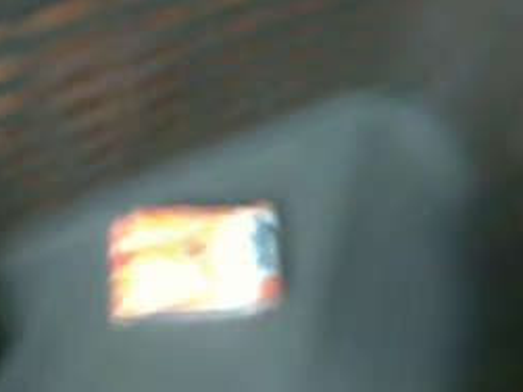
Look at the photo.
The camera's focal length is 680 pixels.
**Okay, and how long is the orange foil packet? Use a full sentence.**
A ruler laid along the orange foil packet would read about 9.1 centimeters.

**camera to the orange foil packet distance pls
Use a full sentence.**
Along the camera's viewing axis, the orange foil packet is 34.1 centimeters out.

**How wide does the orange foil packet measure? Use a full sentence.**
To fit around the orange foil packet, the fingers should spread 5.4 centimeters.

